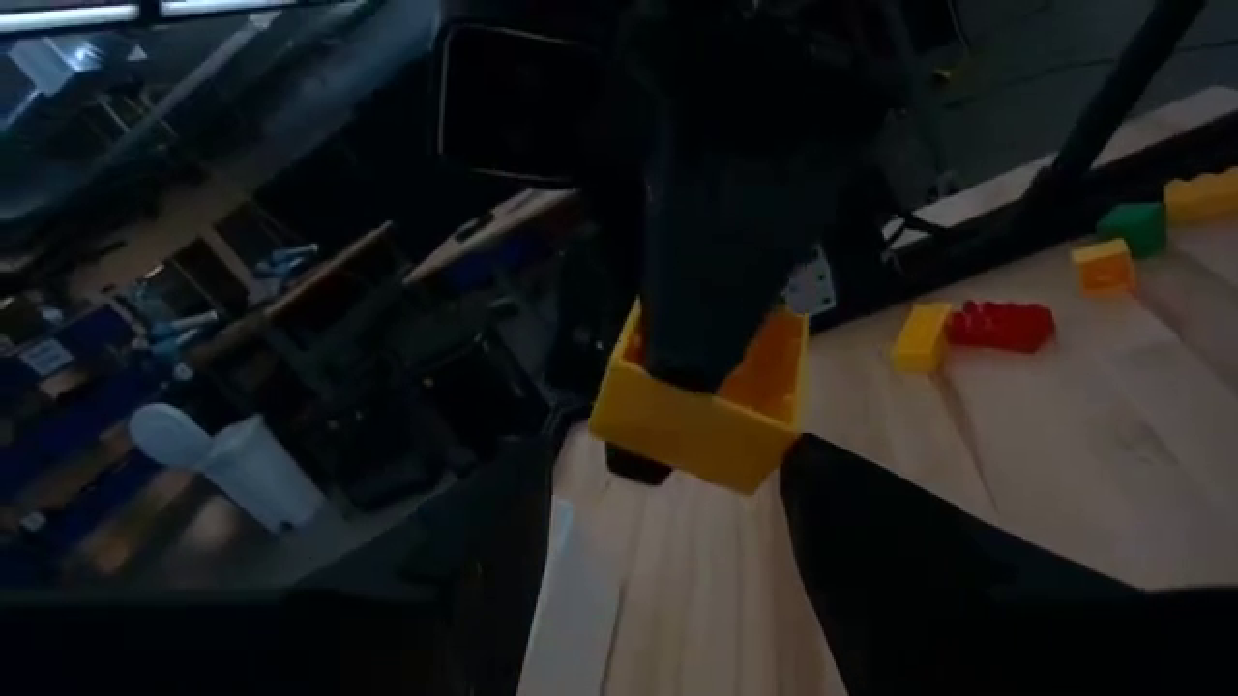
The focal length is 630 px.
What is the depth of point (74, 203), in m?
4.154
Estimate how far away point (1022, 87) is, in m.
3.174
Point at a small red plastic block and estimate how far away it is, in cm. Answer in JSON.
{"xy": [991, 325], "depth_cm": 47.4}
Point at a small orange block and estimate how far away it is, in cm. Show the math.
Location: (1103, 260)
Edge pixels: (1098, 245), (1110, 294)
Apparent span = sqrt((1110 - 1098)^2 + (294 - 245)^2) = 50 px
Physical span ≈ 3.8 cm
Distance = focal length * physical span / apparent span = 630 * 3.8 / 50 = 47.9 cm
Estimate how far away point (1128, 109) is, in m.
0.486
